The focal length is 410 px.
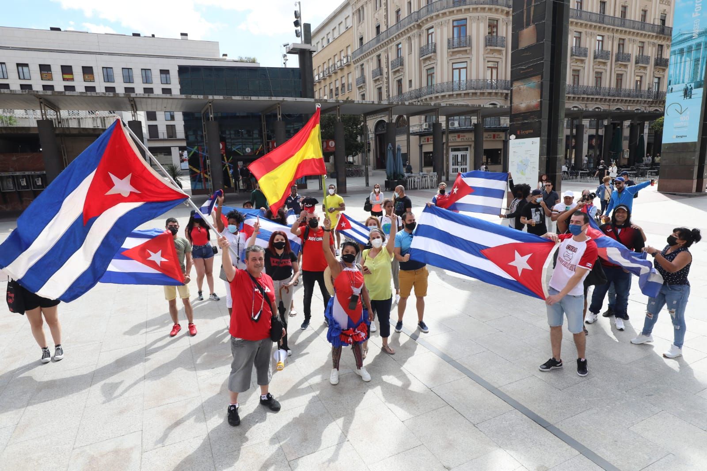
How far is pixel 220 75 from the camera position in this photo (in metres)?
31.6

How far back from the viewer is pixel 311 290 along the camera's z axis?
6656 mm

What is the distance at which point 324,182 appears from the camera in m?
7.13

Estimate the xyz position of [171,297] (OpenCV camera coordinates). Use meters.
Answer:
(-2.92, 0.99, 6.53)

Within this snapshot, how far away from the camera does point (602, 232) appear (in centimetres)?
625

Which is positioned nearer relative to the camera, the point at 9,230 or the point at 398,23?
the point at 9,230

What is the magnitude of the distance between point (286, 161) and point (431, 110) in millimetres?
25159

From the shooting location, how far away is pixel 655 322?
18.5 feet

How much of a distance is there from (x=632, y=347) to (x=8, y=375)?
8600 millimetres

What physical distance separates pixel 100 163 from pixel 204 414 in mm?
3045

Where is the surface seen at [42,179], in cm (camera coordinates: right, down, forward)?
(-1659, -298, 2170)

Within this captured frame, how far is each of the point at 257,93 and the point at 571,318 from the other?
3249 cm

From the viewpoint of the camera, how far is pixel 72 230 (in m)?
4.42

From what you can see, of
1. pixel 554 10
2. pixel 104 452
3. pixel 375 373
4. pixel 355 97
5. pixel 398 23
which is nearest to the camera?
pixel 104 452

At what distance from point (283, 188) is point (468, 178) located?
503cm

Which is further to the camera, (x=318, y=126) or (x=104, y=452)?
(x=318, y=126)

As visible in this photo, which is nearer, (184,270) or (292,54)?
(184,270)

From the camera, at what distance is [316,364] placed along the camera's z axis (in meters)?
5.58

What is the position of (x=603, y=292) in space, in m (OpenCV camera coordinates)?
(3.93, 0.90, 6.39)

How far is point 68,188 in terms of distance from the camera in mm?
4461

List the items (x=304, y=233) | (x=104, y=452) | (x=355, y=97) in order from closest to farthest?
(x=104, y=452) < (x=304, y=233) < (x=355, y=97)

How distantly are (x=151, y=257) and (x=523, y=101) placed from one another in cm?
1349

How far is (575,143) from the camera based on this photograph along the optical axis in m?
40.8
